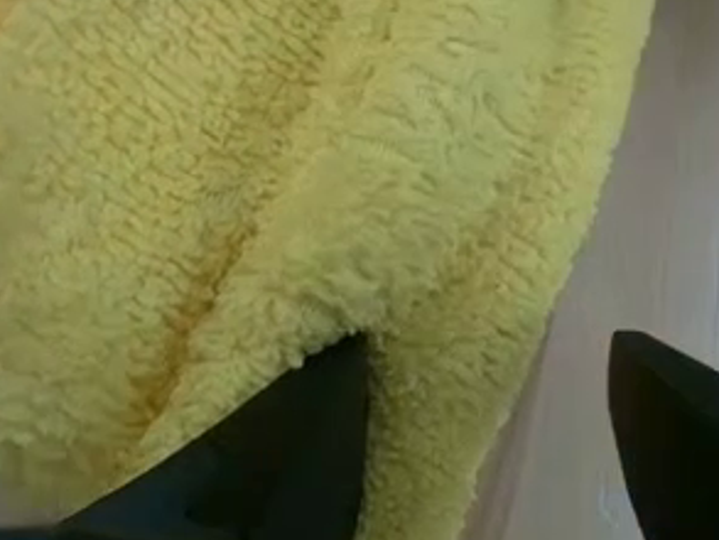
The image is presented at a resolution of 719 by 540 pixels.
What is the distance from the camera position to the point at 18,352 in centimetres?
9.4

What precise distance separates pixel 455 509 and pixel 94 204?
0.197ft

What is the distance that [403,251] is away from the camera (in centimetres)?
9.9

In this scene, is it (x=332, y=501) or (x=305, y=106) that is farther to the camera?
(x=305, y=106)

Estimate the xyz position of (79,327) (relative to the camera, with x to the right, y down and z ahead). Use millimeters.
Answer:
(-33, 7, 97)

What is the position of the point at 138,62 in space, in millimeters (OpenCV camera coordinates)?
(-28, -26, 101)

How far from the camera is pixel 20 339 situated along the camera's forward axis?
0.310 ft

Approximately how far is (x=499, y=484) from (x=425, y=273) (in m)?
0.034

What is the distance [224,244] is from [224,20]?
0.030 meters

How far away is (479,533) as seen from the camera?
11.2cm

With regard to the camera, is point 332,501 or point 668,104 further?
point 668,104

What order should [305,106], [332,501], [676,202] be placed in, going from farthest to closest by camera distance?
[676,202] → [305,106] → [332,501]

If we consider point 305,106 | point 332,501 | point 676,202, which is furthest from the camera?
point 676,202

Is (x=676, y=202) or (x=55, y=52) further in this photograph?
(x=676, y=202)

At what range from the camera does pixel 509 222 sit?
0.350ft

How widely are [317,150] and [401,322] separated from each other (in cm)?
2.5

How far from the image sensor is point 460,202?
0.335 feet

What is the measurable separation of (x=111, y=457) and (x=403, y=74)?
59 millimetres

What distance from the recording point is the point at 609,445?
0.120m

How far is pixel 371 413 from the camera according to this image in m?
0.103

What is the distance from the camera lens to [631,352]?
9.7cm

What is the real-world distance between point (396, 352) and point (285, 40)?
45 millimetres

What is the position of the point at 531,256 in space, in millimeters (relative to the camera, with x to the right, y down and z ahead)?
(23, -2, 106)
